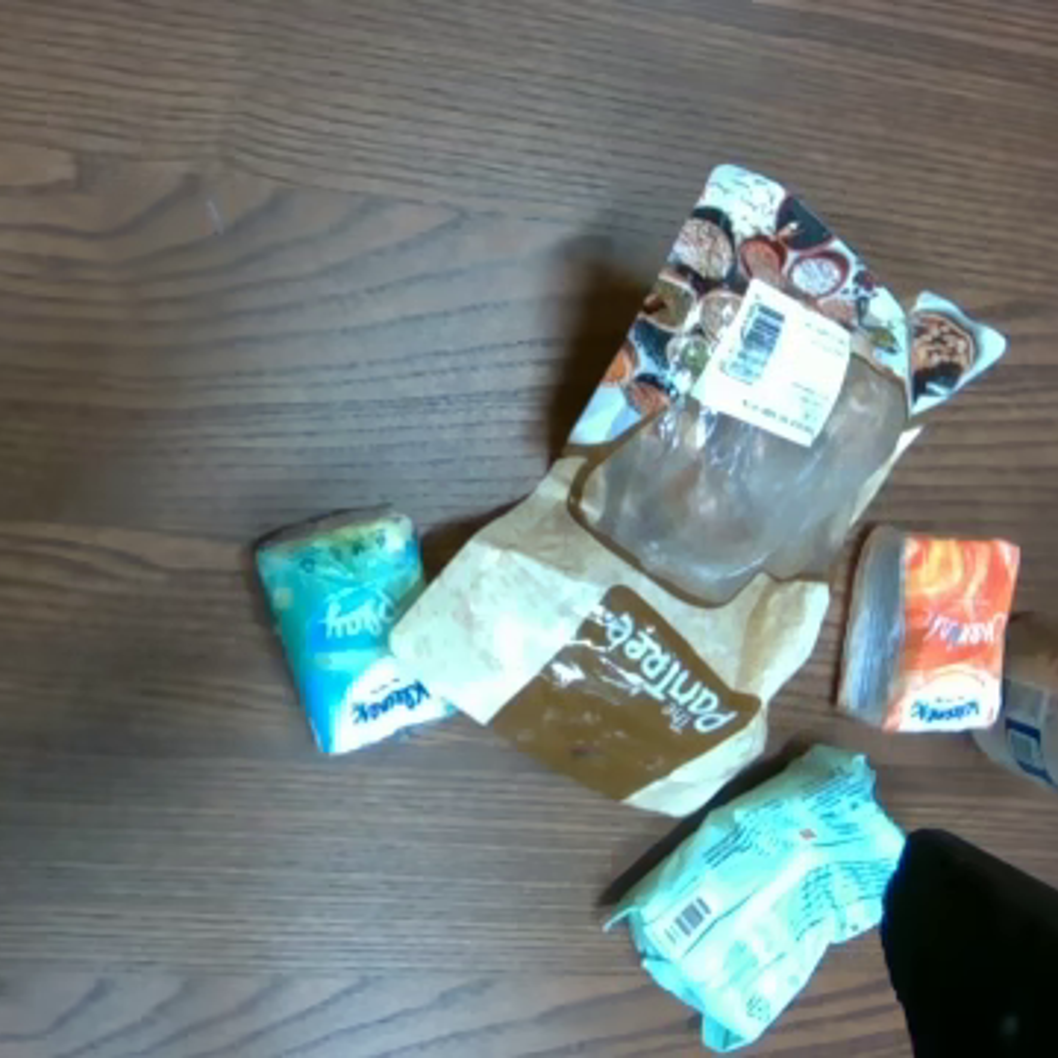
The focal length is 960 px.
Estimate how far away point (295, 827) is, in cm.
34.8
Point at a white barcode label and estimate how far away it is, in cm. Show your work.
Pixel: (771, 377)
Edges: (751, 422), (807, 309)
Apparent size = √((807 − 751)² + (422 − 309)²) = 126 px
Physical size ≈ 3.8 cm
Depth = focal length × physical size / apparent size = 960 × 3.8 / 126 = 29.0 cm
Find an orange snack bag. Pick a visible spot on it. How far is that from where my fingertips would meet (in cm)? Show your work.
Where the fingertips would meet: pixel (417, 870), depth ≈ 9.5 cm
Orange snack bag: pixel (930, 612), depth ≈ 35.1 cm
Forward = object depth − fingertip depth = 35.1 − 9.5 = 25.6 cm
Right of the fingertips ≈ 18.7 cm
Down from the fingertips ≈ -0.4 cm
Distance = √(forward² + right² + down²) = √(25.6² + 18.7² + (-0.4)²) = 31.7 cm
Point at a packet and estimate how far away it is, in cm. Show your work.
Pixel: (765, 891)
Edges: (666, 990), (871, 795)
Apparent size = √((871 − 666)² + (990 − 795)²) = 283 px
Physical size ≈ 11.0 cm
Depth = focal length × physical size / apparent size = 960 × 11.0 / 283 = 37.3 cm
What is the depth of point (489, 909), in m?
0.365
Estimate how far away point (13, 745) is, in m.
0.327
